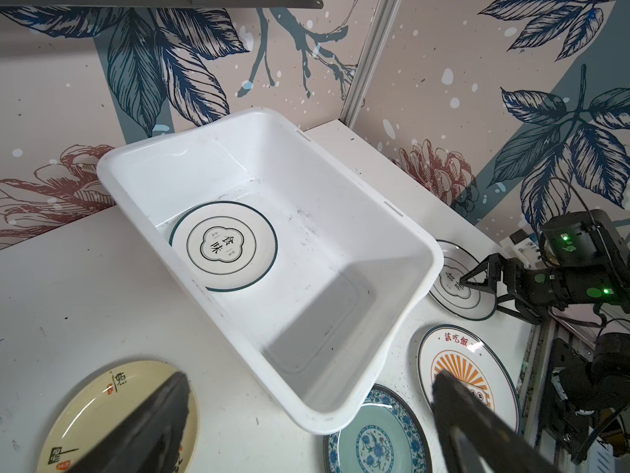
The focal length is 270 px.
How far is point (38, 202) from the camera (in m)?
0.404
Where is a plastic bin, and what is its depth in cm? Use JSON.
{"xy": [310, 326], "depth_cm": 43.7}
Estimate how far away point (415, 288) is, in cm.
36.3
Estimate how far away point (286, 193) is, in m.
0.572
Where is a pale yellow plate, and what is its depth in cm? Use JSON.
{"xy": [113, 395], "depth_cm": 32.2}
